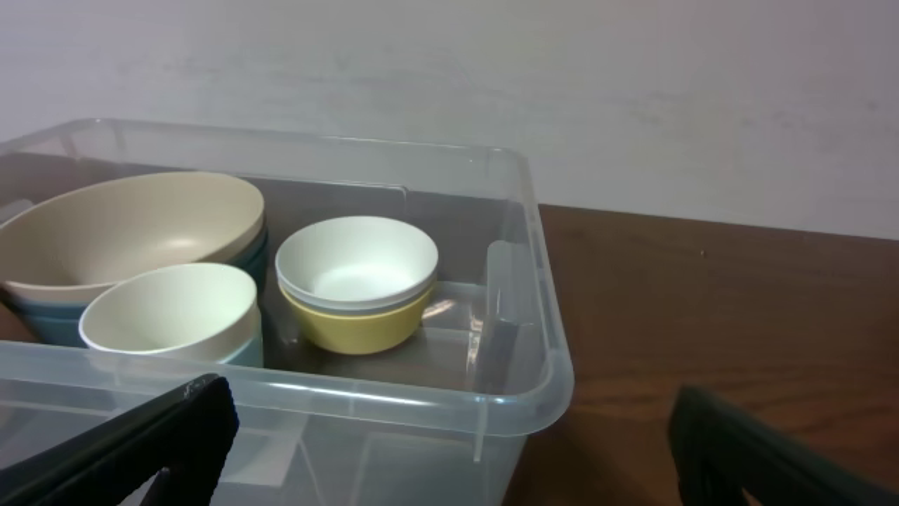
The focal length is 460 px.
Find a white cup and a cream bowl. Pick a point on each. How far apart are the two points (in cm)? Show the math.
White cup: at (179, 314), depth ≈ 23.4 cm
Cream bowl: at (357, 262), depth ≈ 37.9 cm
Difference across the image ≈ 6.9 cm
Depth difference = 37.9 − 23.4 = 14.5 cm
Straight-line distance = √(difference across the image² + depth difference²) = √(6.9² + 14.5²) = 16.1 cm
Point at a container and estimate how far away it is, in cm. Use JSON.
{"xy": [398, 426], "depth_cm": 15.1}
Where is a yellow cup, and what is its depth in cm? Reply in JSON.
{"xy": [363, 335], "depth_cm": 31.7}
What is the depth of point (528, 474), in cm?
26.6
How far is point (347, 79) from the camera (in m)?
0.55
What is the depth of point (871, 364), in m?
0.35
